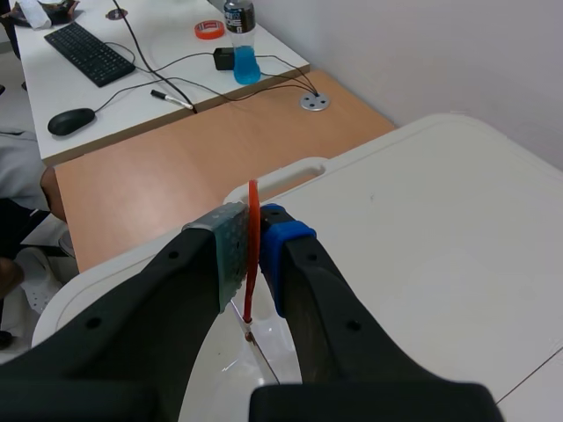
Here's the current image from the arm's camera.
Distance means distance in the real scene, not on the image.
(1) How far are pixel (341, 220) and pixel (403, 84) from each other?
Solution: roughly 48.9 centimeters
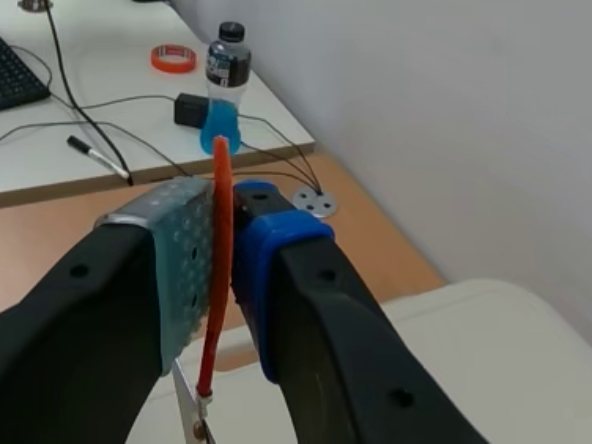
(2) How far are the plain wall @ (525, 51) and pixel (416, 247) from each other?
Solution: roughly 35.8 centimeters
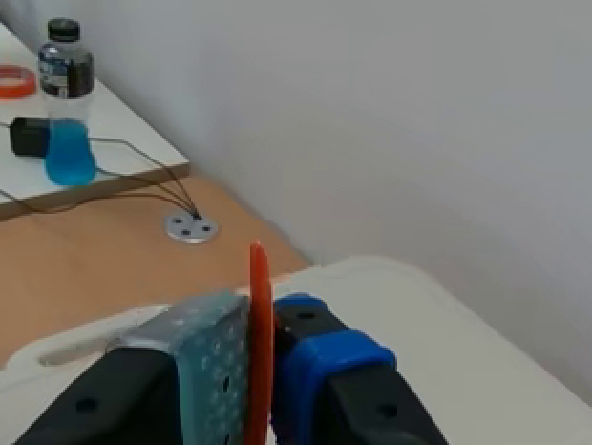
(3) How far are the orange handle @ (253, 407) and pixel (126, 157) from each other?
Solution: roughly 108.6 centimeters
